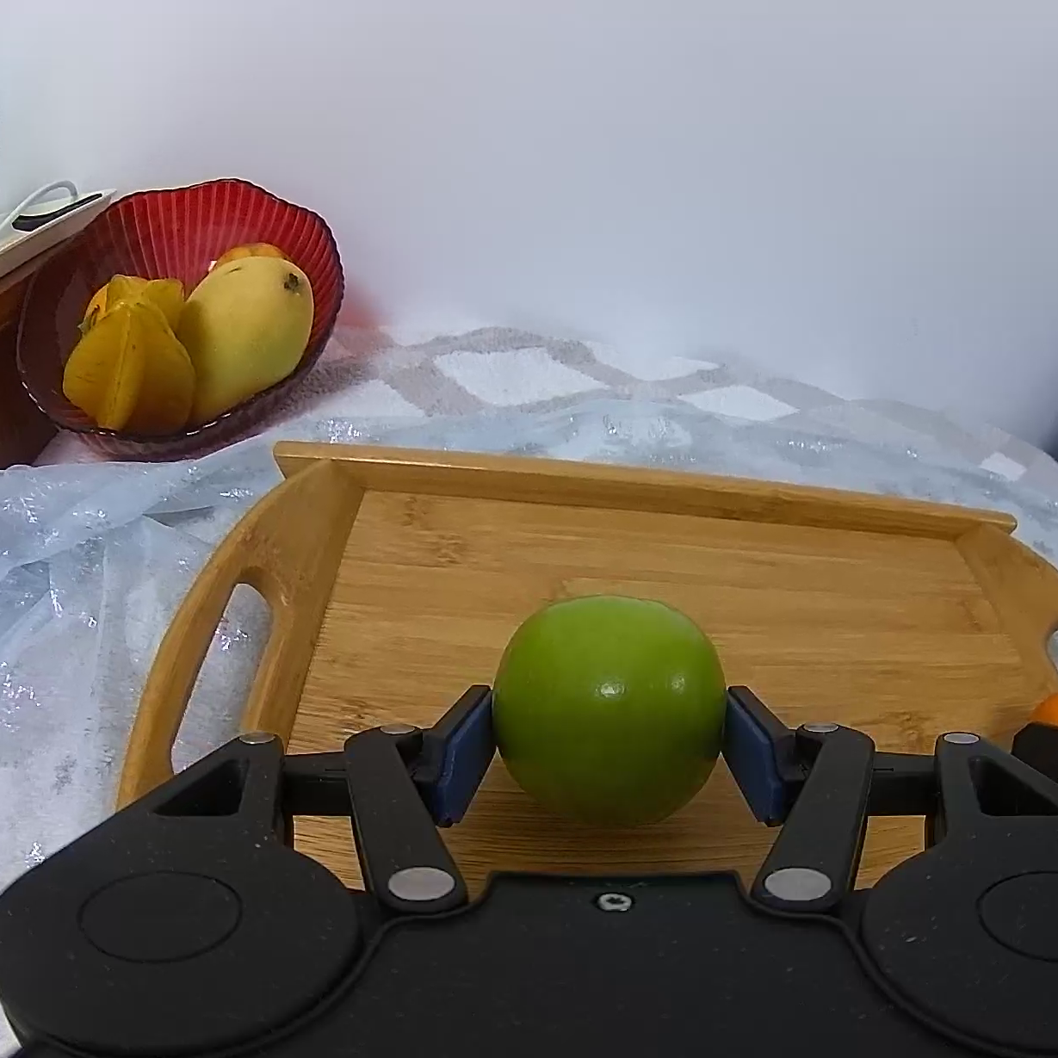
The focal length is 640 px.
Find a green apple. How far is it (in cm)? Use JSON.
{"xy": [609, 707], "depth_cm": 12.4}
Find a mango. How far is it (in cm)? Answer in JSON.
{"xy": [247, 327], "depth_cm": 27.7}
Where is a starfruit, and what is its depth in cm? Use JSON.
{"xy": [131, 370], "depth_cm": 23.8}
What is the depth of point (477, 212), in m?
0.433
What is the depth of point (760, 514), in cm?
29.4
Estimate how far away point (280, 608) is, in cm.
20.1
